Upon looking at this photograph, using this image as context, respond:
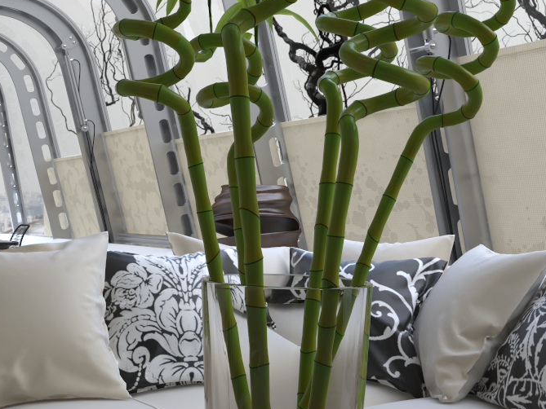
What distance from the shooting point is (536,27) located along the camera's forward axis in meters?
3.66

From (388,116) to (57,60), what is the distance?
16.6 feet

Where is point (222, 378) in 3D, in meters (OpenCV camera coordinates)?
(-0.06, 0.19, 0.80)

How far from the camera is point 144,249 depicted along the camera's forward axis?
22.8ft

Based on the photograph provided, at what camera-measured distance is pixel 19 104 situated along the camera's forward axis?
9628mm

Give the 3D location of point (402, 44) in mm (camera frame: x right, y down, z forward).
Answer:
(761, -945, 4325)

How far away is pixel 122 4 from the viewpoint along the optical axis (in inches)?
245

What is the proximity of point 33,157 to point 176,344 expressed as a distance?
7.20 meters

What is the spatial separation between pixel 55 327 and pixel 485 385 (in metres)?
1.29

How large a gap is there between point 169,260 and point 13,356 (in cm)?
64

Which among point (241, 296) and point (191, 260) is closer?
point (241, 296)

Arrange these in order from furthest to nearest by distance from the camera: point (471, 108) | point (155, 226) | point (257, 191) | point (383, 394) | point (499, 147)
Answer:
point (155, 226)
point (257, 191)
point (499, 147)
point (383, 394)
point (471, 108)

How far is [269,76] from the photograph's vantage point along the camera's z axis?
5274mm

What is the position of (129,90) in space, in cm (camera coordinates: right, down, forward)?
(-17, -14, 85)

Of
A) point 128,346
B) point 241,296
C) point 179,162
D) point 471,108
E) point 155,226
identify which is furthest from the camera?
point 155,226

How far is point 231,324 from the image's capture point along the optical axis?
787 mm

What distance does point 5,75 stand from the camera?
960 cm

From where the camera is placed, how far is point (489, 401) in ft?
7.11

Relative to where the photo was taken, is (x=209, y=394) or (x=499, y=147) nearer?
(x=209, y=394)

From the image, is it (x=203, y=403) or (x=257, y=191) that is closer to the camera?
(x=203, y=403)

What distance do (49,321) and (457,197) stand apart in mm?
2619

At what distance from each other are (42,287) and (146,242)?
17.3 feet

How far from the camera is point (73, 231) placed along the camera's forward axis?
29.7 feet
